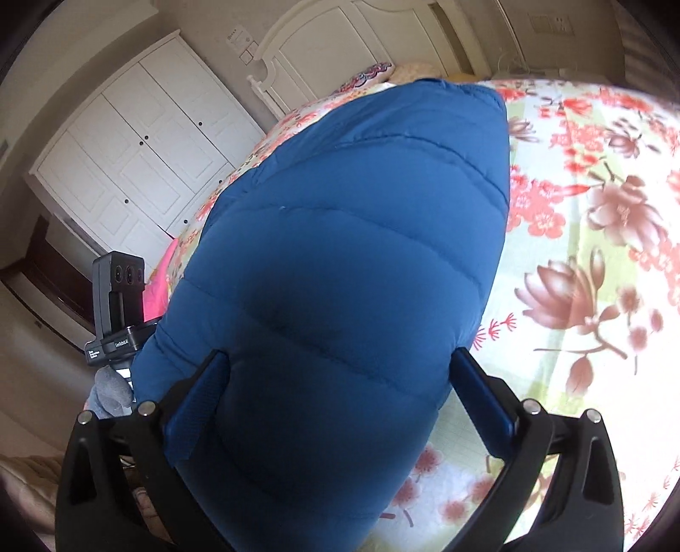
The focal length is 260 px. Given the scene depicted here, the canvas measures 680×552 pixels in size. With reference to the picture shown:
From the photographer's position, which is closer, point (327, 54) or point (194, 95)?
point (327, 54)

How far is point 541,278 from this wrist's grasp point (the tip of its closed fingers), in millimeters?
135

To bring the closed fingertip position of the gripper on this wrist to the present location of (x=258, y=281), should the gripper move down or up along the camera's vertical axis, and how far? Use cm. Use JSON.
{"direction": "up", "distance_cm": 3.5}

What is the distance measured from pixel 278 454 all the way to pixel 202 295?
90 mm

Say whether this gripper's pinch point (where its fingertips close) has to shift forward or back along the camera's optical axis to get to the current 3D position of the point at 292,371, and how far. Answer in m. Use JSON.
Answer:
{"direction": "back", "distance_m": 0.034}

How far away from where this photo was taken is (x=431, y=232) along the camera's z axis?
0.365ft

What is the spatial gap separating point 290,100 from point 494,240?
1904 millimetres

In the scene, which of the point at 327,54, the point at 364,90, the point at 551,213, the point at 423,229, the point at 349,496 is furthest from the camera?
the point at 327,54

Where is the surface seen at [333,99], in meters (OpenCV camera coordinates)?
(-0.016, -0.438, 0.531)

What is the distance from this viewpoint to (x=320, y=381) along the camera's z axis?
9.1 centimetres

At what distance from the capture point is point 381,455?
0.082 m

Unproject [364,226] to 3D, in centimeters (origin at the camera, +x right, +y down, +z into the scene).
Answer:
(1.1, -2.3, 11.2)

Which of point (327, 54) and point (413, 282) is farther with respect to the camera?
point (327, 54)

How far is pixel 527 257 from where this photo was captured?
148 mm

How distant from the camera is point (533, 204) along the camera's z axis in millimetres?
165

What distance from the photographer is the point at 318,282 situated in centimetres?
10.5

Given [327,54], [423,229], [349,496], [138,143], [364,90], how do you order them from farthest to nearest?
[138,143] > [327,54] > [364,90] > [423,229] > [349,496]

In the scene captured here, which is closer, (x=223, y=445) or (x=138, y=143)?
(x=223, y=445)

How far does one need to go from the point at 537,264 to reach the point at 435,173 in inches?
3.82

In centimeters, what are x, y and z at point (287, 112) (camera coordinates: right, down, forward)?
(-39.2, -124.2, 164.5)

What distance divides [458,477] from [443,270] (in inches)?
4.41

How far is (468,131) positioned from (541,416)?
0.167 meters

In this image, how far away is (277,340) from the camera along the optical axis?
0.102 m

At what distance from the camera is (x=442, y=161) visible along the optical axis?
125mm

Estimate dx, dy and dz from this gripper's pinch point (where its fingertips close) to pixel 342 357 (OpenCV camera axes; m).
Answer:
(0.000, -0.008, -0.036)

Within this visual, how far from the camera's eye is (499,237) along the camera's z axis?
0.131m

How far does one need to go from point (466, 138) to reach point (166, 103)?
94.15 inches
